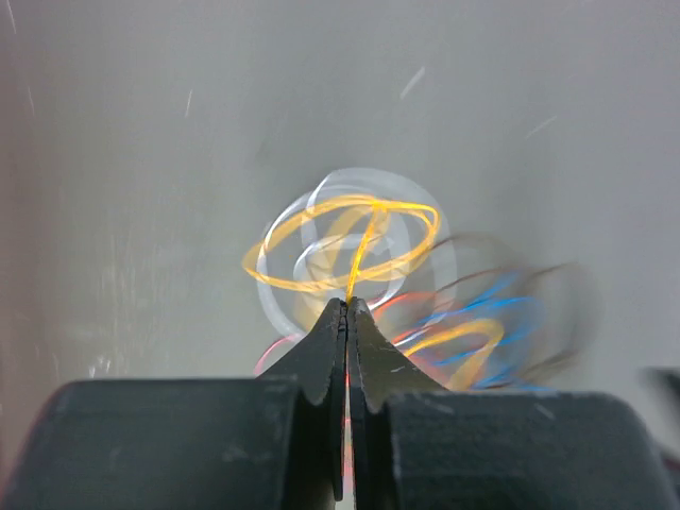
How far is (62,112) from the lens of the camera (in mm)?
288

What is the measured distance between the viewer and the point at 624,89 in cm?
34.6

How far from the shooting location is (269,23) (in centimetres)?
30.2

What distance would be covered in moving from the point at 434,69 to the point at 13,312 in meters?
0.361

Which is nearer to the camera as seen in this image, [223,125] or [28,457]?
[28,457]

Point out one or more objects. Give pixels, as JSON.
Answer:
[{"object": "white cable", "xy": [267, 253]}, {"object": "orange-yellow cable", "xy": [347, 225]}]

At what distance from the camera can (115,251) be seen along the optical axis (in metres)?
0.301

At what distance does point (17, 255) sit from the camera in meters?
0.292

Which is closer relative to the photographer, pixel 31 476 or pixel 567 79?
pixel 31 476

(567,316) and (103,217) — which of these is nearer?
(103,217)

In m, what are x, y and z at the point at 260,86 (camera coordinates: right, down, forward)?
(-0.062, -0.125, 0.305)

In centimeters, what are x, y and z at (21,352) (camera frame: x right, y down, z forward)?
(-23.5, 7.0, 29.8)

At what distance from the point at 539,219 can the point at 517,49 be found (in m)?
0.138

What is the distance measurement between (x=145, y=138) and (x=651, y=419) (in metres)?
0.493

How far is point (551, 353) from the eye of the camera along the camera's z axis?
14.07 inches

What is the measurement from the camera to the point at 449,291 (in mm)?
339

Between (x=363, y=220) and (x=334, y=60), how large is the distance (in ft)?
0.402

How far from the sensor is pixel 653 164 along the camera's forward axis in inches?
14.01
